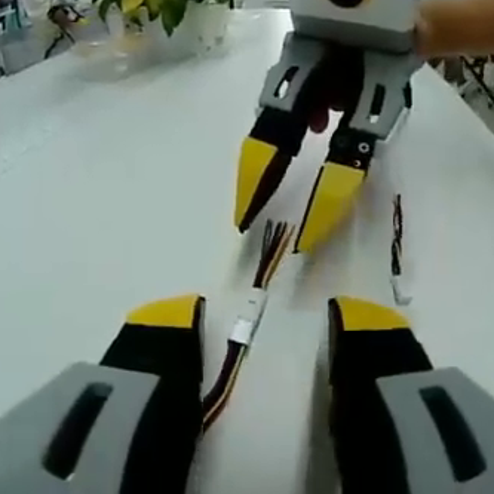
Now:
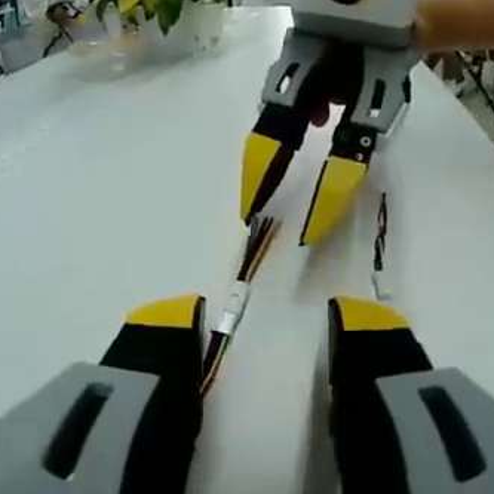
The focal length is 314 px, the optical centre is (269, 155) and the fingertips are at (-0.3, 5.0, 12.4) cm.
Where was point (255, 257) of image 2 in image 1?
[272, 261]
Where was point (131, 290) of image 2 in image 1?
[131, 290]
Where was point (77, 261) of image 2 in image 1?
[81, 267]
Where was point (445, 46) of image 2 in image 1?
[447, 51]
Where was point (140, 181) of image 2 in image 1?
[145, 183]
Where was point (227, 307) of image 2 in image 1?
[242, 314]
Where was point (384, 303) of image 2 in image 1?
[395, 305]
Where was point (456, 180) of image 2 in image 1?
[465, 181]
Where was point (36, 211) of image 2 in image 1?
[37, 214]
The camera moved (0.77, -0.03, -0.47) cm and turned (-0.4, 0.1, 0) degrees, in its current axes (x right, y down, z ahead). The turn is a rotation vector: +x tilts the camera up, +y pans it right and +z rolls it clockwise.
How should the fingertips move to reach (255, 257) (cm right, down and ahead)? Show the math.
Match in image 1: (272, 261)
Lens distortion: too large to triangulate
Depth: about 18.4 cm
Right of the camera: about -0.8 cm
Down from the camera: about 6.2 cm
Offset = (right, down, depth) - fingertips = (-0.8, 6.2, 18.4) - (-0.3, 5.0, 12.4) = (-0.5, 1.2, 6.0) cm
Between the fingers? no
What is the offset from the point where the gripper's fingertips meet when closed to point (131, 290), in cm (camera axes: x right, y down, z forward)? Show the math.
Match in image 1: (131, 290)
Lens distortion: too large to triangulate
Depth: about 16.4 cm
Right of the camera: about -8.4 cm
Down from the camera: about 8.2 cm
Offset = (right, down, depth) - fingertips = (-8.4, 8.2, 16.4) - (-0.3, 5.0, 12.4) = (-8.1, 3.2, 4.0) cm
Between the fingers? no
